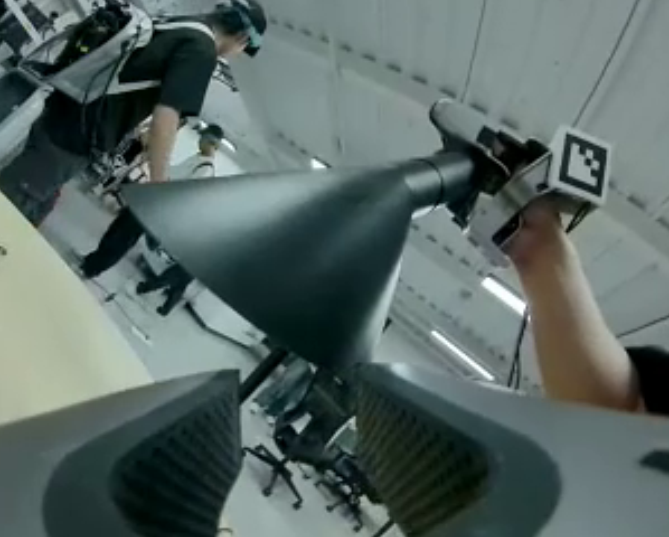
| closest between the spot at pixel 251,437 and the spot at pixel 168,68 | the spot at pixel 168,68 |
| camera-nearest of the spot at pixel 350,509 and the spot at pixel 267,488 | the spot at pixel 267,488 |
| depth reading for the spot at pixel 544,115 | 6.0 feet |
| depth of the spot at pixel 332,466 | 8.7 feet |
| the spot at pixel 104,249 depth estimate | 8.3 feet |
